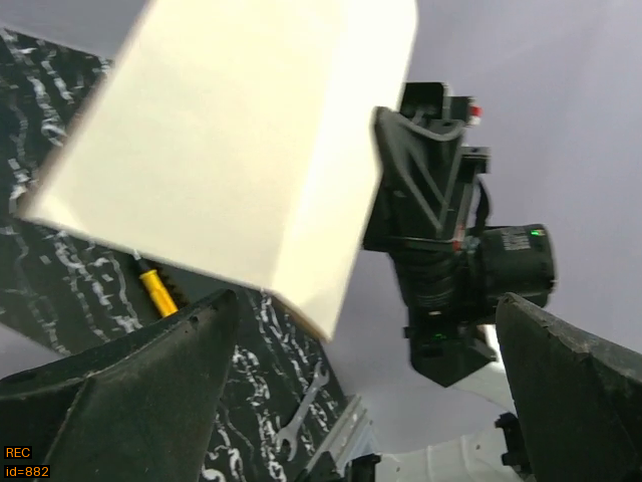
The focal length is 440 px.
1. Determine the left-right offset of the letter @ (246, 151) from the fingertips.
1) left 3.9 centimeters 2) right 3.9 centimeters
1)
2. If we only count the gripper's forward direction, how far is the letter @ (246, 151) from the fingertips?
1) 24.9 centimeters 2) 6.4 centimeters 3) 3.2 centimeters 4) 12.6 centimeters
3)
